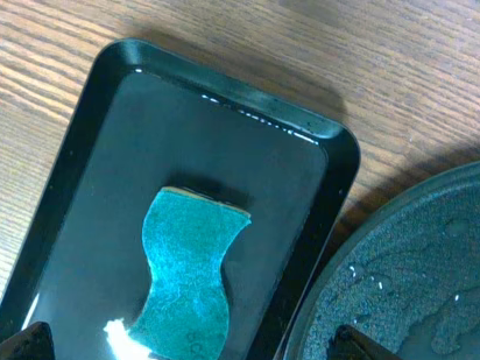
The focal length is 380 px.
Could you tell me how far to the left or right the teal sponge is from the fingers in meters?
left 0.004 m
Which way to the small rectangular black tray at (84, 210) from the tool tip, left or right?
left
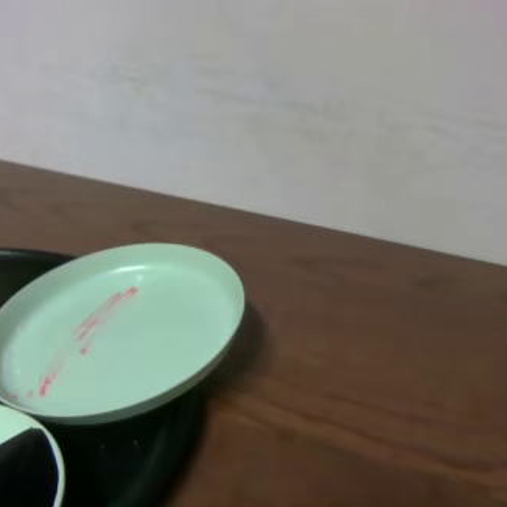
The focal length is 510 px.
Could you tell me how far to the left or right the back aqua plate at (115, 330) is from the fingers in meters?
left 0.131 m
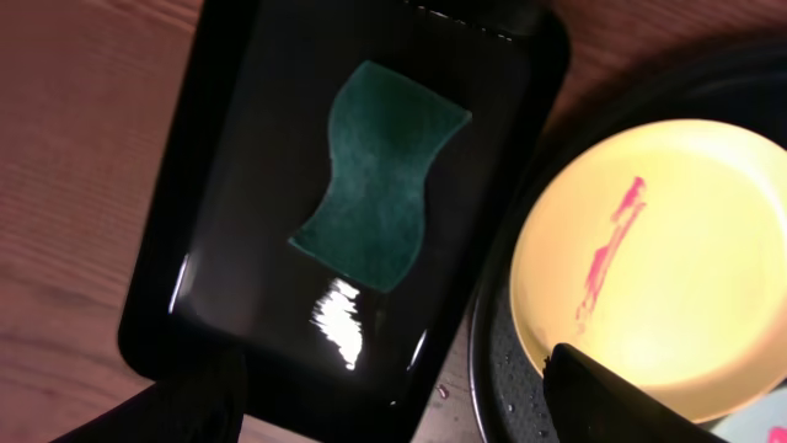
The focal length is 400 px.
Could you tell me how far to the left or right the sponge at (383, 172) is from the fingers in meters?
left 0.008 m
